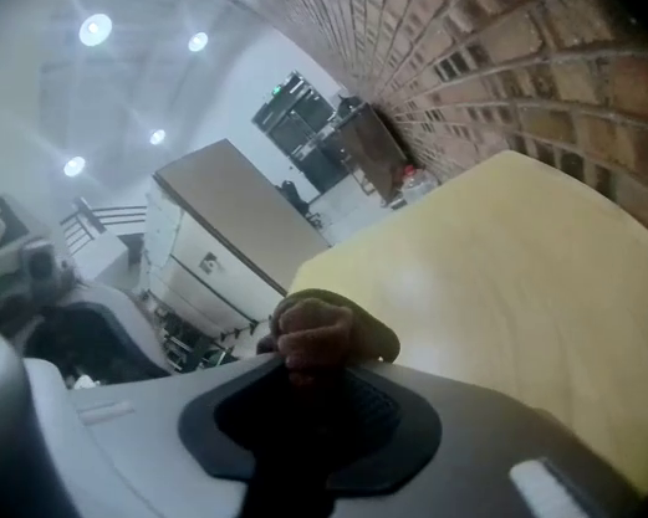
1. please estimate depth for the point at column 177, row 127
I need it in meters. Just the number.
4.03
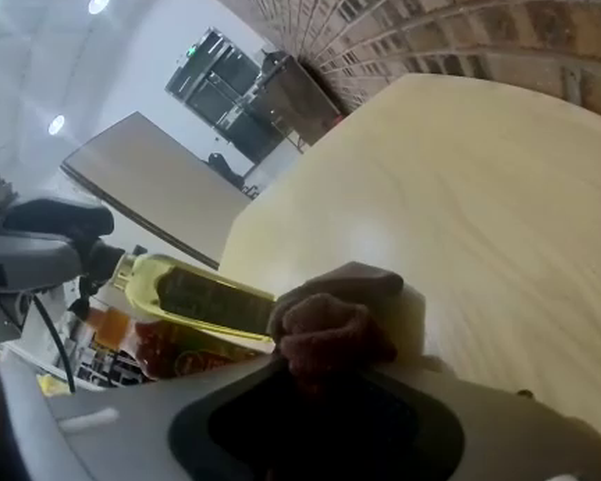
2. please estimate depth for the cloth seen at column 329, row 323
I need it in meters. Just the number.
0.09
